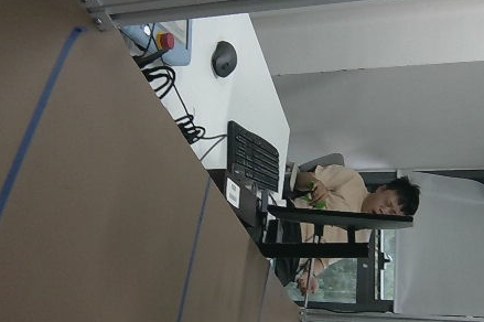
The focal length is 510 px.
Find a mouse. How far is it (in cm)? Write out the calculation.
Location: (224, 60)
Edge pixels: (224, 41), (224, 76)
Span in the image = 76 - 41 = 35 px
Real span ≈ 8.6 cm
Distance = focal length × real span / span in the image = 510 × 8.6 / 35 = 125.3 cm
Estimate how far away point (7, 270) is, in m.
0.461
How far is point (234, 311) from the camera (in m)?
1.022
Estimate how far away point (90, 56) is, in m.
0.585
